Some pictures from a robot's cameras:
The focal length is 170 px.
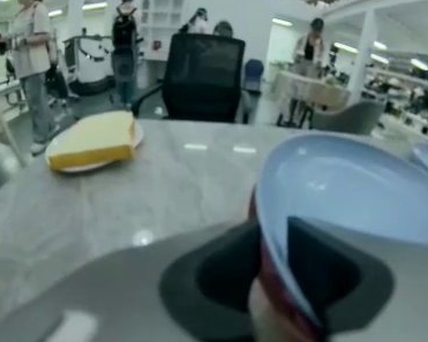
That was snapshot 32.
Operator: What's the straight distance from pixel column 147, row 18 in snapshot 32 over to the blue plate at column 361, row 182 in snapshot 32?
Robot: 435.5 centimeters
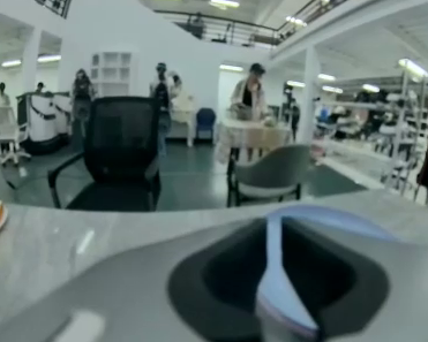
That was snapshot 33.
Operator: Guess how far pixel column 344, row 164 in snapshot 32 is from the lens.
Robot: 15.4 centimeters
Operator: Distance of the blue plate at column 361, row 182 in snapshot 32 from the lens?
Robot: 14.1 centimeters
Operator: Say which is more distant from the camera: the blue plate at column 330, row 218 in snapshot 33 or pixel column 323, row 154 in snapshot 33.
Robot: pixel column 323, row 154 in snapshot 33
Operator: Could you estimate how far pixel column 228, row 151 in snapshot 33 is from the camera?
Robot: 165.0 centimeters
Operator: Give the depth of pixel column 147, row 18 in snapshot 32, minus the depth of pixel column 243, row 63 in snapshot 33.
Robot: -179.2 centimeters
